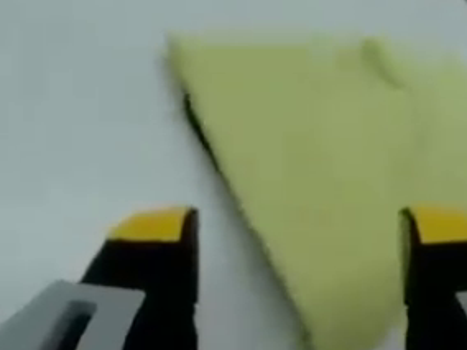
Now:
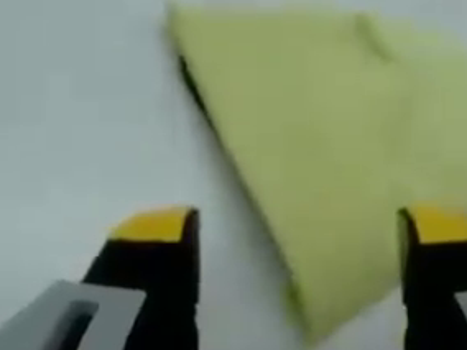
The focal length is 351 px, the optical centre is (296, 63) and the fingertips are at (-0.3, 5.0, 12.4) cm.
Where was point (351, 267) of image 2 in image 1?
[355, 294]
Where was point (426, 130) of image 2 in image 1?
[432, 154]
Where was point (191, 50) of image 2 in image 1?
[195, 86]
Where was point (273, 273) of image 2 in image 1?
[278, 306]
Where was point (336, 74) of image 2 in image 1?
[342, 104]
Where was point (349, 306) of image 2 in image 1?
[355, 342]
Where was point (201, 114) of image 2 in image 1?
[204, 150]
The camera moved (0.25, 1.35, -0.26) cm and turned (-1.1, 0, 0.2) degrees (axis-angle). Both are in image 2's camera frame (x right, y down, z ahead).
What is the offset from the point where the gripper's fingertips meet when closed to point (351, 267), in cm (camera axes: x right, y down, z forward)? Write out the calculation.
Same point in image 1: (355, 294)
Lens distortion: too large to triangulate
Depth ~ 15.2 cm
Right of the camera ~ 2.7 cm
Down from the camera ~ 10.2 cm
Offset = (right, down, depth) - fingertips = (2.7, 10.2, 15.2) - (-0.3, 5.0, 12.4) = (3.0, 5.2, 2.8) cm
If I closed now, would that point be between the fingertips? no
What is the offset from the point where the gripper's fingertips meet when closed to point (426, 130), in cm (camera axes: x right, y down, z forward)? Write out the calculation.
Same point in image 1: (432, 154)
Lens distortion: too large to triangulate
Depth ~ 26.5 cm
Right of the camera ~ 10.5 cm
Down from the camera ~ 5.4 cm
Offset = (right, down, depth) - fingertips = (10.5, 5.4, 26.5) - (-0.3, 5.0, 12.4) = (10.8, 0.4, 14.1) cm
If I closed now, would that point be between the fingertips? no
